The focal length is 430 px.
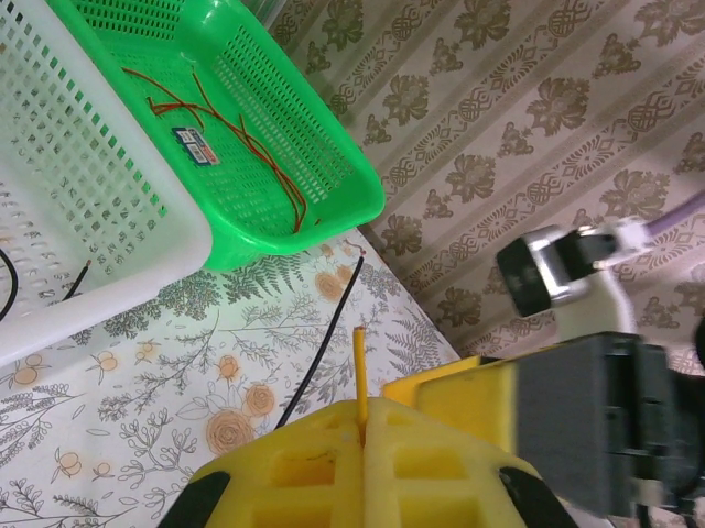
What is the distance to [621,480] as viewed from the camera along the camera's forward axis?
141 millimetres

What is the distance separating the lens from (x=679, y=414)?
7.21 inches

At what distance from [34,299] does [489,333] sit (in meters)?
0.553

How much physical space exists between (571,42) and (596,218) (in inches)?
8.16

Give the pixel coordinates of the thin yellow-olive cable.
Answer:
[360,367]

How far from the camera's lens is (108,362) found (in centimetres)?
30.4

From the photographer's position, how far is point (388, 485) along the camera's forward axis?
61 mm

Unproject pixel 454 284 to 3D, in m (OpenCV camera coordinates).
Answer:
(0.147, 0.029, 0.643)

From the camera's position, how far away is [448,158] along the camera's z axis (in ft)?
1.930

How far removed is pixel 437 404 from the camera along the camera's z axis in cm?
15.5

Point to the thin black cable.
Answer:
(331, 327)

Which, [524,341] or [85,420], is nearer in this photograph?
[85,420]

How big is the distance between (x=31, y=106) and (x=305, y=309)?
0.953 feet

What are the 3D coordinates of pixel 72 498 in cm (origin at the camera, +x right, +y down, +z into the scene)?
(-16.7, 13.8, 25.0)

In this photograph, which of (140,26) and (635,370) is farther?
(140,26)

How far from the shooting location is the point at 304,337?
0.440m

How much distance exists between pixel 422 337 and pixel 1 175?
46.9 centimetres

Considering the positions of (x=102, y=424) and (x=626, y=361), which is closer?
(x=626, y=361)

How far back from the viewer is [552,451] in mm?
139
